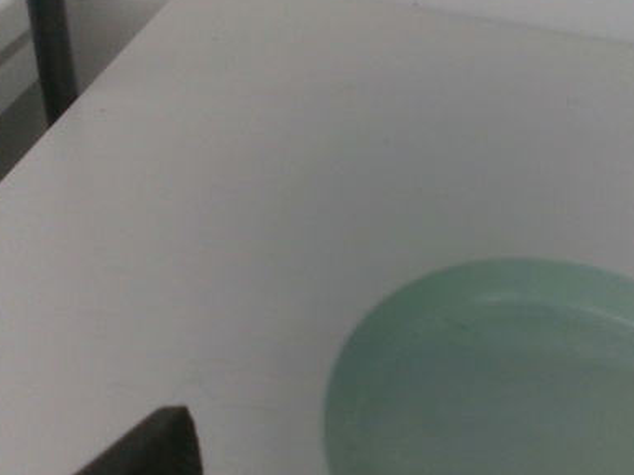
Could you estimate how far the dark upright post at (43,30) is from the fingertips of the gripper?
0.34 m

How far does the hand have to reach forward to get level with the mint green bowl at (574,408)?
0.14 m

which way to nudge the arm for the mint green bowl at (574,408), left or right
right

